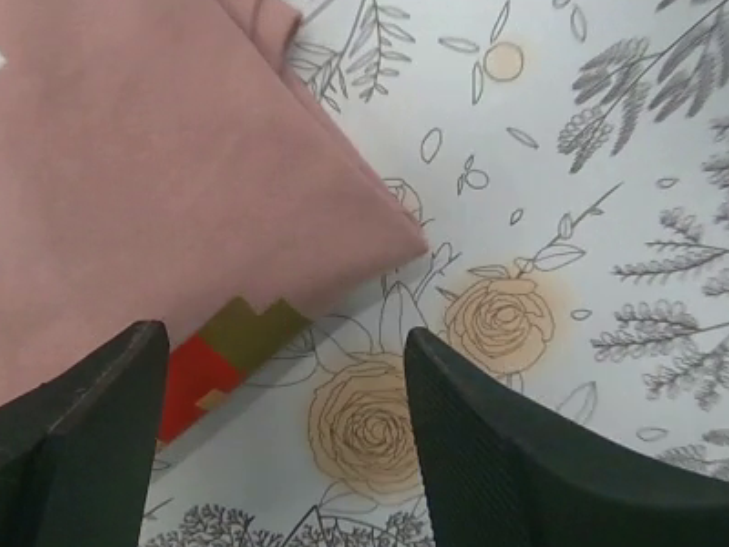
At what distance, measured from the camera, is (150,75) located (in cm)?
14.7

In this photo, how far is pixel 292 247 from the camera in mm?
159

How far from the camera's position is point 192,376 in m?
0.164

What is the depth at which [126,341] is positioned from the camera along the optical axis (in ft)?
0.418

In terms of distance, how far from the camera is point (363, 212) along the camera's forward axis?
6.41 inches

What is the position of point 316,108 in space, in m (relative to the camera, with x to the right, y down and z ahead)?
(-0.012, -0.040, 0.173)

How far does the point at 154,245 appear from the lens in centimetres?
15.3

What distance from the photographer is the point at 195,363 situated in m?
0.162

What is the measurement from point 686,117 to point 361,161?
0.253 ft

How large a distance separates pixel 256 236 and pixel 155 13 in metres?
0.052

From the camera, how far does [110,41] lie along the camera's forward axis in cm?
14.4

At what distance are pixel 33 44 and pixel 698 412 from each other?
18.2 cm

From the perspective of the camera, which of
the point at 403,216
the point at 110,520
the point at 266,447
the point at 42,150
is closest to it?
the point at 110,520

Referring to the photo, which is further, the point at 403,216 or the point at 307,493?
the point at 307,493

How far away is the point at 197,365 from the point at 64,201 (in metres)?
0.047

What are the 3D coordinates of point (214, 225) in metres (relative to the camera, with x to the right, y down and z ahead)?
(-0.033, -0.011, 0.154)

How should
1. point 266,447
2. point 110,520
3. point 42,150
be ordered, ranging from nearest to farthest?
point 110,520
point 42,150
point 266,447

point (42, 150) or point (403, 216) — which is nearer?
point (42, 150)

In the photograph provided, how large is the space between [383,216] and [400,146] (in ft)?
0.074

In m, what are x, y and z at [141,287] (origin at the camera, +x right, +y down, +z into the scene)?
(-0.050, 0.003, 0.155)

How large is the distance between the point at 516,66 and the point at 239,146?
70 mm

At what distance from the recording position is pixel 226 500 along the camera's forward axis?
0.648 ft

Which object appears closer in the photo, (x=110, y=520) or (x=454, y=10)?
(x=110, y=520)
